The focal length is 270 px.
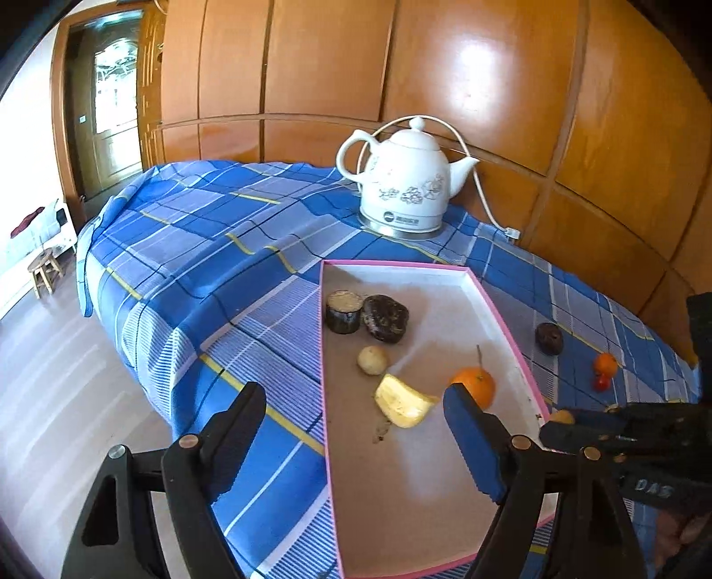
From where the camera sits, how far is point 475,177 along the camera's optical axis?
0.41m

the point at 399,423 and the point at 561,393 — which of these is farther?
the point at 561,393

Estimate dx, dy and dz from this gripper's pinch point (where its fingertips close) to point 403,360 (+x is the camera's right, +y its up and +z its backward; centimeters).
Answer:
(4.6, -1.2, -11.9)

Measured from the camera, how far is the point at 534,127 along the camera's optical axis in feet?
1.16

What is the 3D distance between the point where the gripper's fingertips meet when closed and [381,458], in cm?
9.2

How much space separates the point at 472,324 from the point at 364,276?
0.14 metres

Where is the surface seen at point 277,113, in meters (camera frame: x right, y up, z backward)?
(-0.215, 0.555, -0.602)

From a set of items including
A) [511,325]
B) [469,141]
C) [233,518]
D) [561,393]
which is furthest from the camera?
[469,141]

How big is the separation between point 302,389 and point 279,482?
0.08 metres

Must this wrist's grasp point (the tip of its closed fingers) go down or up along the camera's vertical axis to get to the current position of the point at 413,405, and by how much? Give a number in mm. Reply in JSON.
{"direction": "down", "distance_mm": 33}

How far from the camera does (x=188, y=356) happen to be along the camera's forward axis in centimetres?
21.5

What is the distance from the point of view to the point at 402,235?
43.0 centimetres

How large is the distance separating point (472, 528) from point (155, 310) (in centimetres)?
36.3

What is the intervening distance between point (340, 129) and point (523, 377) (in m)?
0.64

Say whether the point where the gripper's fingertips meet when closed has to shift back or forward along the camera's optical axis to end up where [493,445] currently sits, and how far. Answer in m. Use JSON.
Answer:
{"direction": "back", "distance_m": 0.066}

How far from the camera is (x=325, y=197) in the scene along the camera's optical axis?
48.9 cm

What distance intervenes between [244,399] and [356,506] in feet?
0.42

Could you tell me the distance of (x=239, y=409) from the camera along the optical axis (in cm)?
8.3

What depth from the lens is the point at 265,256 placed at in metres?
0.32

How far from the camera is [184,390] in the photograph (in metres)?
0.20

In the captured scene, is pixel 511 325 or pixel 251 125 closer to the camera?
pixel 511 325

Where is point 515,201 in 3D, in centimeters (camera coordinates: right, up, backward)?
(33.8, 22.8, -46.9)

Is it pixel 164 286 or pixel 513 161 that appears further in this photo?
pixel 513 161

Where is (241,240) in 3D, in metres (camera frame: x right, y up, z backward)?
(-0.162, 0.100, -0.362)

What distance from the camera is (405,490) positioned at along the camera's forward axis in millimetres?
164

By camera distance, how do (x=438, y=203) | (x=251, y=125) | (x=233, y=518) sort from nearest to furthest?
(x=233, y=518), (x=438, y=203), (x=251, y=125)

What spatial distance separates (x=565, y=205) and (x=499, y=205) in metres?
0.15
